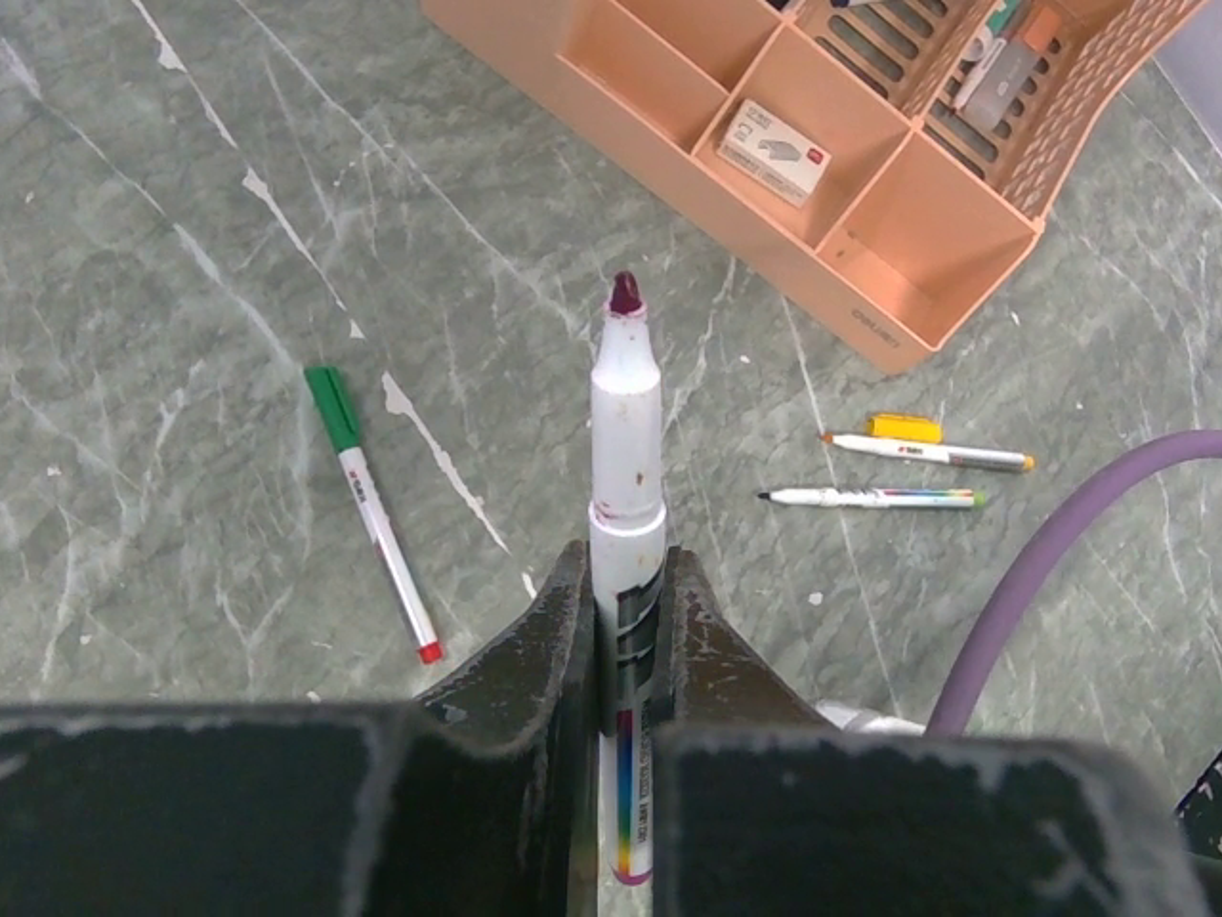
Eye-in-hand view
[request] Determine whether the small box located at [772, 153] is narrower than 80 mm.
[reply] yes
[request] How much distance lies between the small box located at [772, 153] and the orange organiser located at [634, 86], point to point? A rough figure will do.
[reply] 81 mm
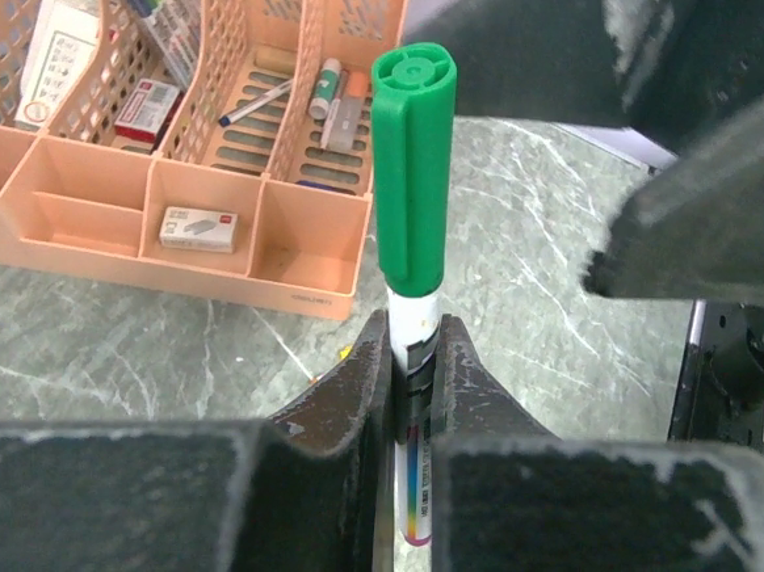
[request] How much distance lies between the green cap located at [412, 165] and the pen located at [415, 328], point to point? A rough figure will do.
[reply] 39 mm
